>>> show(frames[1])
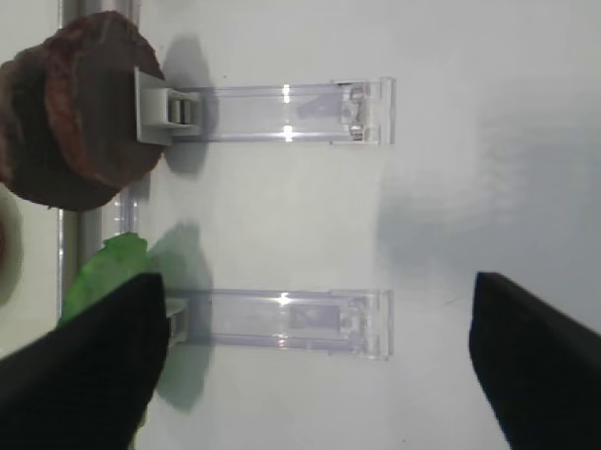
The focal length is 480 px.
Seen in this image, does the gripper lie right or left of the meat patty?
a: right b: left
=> a
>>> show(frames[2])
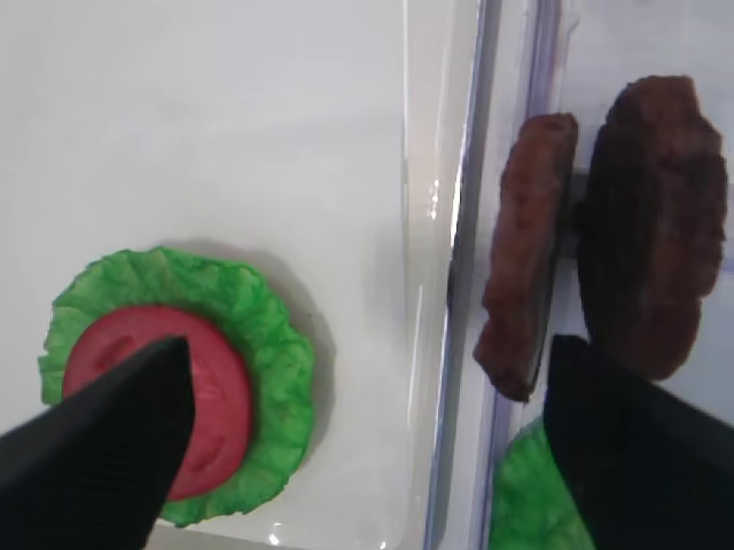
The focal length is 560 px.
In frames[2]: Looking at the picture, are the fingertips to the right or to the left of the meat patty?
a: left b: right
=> a
